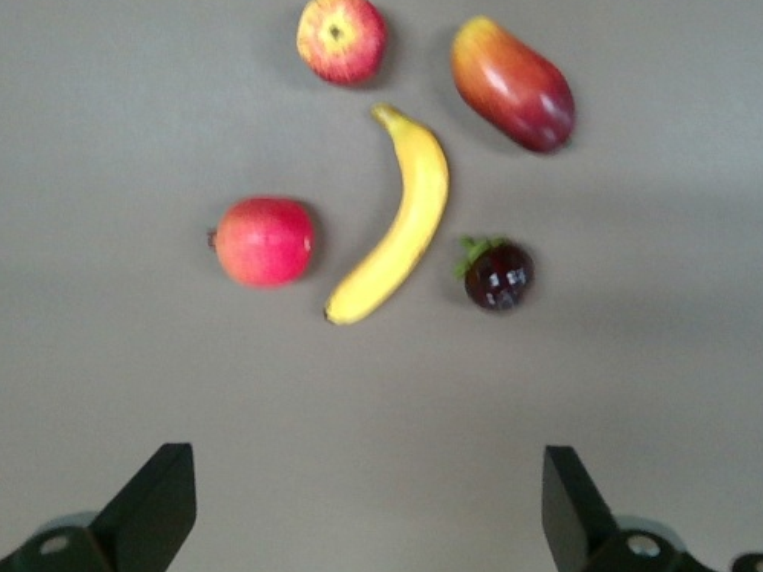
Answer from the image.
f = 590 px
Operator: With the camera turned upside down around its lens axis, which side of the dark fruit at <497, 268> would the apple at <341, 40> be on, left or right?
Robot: Right
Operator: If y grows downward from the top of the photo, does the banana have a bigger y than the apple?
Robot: Yes
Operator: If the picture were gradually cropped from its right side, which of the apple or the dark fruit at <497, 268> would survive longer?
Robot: The apple
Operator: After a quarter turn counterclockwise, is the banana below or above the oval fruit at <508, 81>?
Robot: Below
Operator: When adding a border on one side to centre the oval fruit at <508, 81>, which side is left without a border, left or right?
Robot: Left
